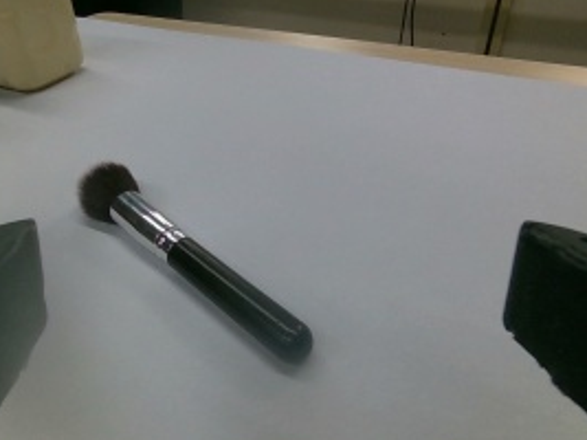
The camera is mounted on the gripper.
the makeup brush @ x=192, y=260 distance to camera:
21 centimetres
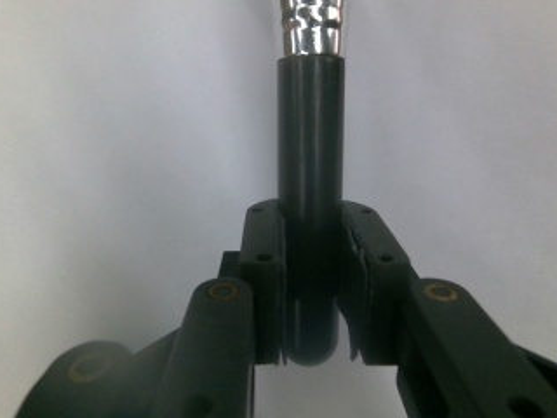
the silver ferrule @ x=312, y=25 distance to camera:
7 centimetres
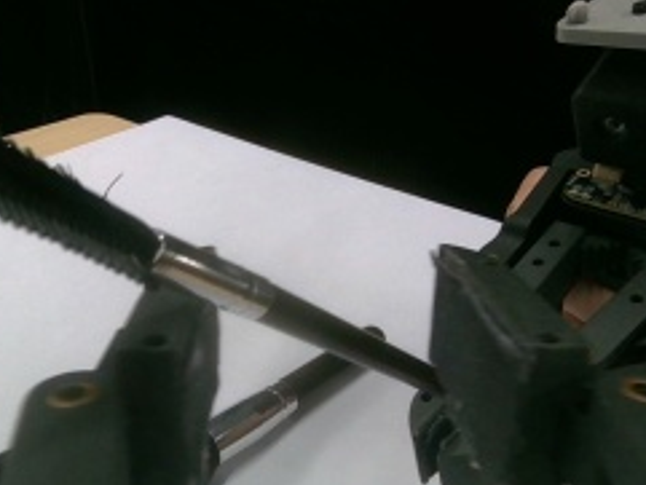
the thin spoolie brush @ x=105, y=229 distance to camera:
6 centimetres
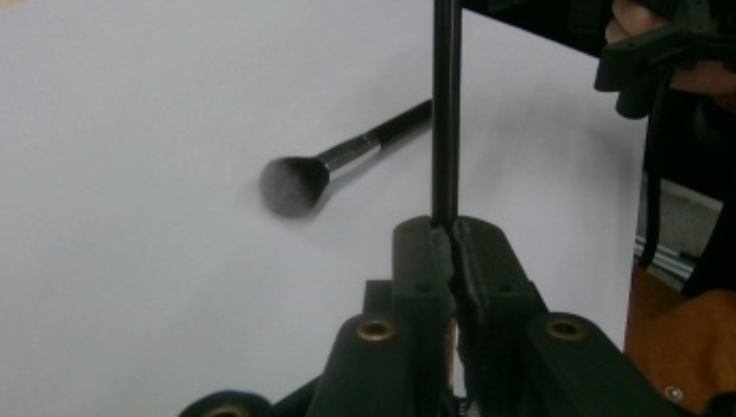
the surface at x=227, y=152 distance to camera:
31 centimetres
